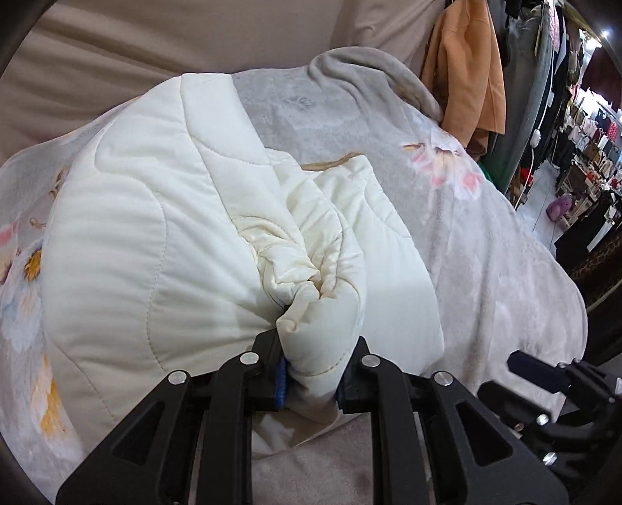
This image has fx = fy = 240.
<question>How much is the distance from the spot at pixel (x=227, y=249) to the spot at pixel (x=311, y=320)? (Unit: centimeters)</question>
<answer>about 5.9 cm</answer>
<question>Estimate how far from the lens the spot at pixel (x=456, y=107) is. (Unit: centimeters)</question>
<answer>about 46.2 cm</answer>
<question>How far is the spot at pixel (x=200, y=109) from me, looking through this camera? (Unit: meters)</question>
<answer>about 0.122 m</answer>
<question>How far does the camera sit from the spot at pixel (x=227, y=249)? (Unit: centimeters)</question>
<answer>about 11.2 cm</answer>
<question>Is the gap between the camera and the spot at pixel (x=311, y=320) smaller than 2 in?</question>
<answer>nope</answer>
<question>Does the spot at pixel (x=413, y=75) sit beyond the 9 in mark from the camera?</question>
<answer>yep</answer>
